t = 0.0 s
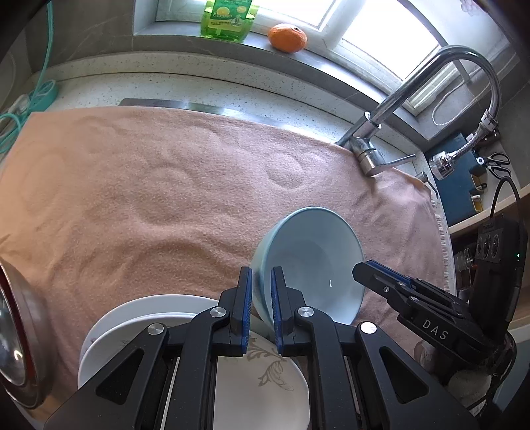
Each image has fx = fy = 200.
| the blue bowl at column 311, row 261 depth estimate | 171 mm. |
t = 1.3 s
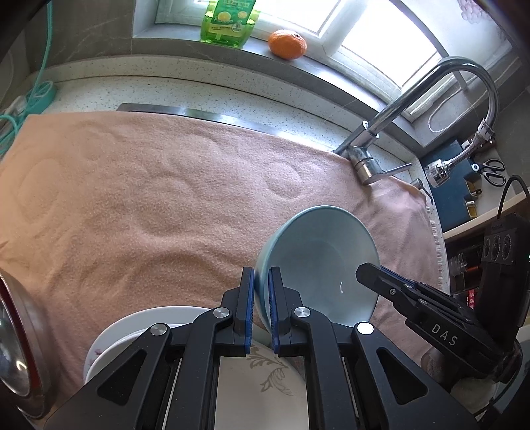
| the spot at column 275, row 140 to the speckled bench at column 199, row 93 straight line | 183 mm. |
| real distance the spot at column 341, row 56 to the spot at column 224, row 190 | 480 mm. |
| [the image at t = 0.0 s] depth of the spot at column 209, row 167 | 210 mm. |
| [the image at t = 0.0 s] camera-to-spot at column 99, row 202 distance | 156 mm. |
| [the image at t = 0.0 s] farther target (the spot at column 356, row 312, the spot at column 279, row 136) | The spot at column 279, row 136. |
